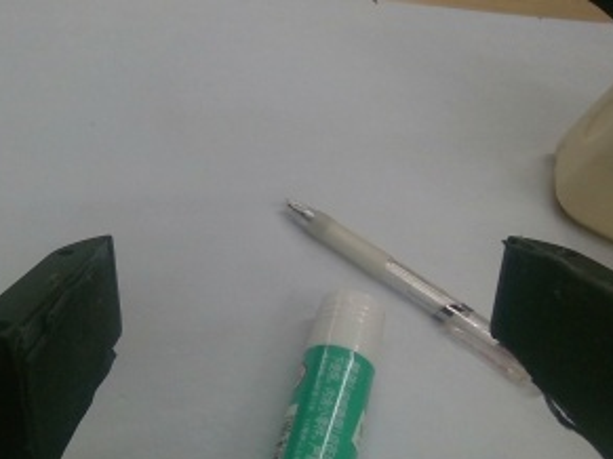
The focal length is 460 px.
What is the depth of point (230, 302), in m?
0.18
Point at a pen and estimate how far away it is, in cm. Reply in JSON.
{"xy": [464, 323], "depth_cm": 19.6}
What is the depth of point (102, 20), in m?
0.27
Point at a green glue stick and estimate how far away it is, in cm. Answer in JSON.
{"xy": [317, 451], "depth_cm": 13.2}
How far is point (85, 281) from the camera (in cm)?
8.1
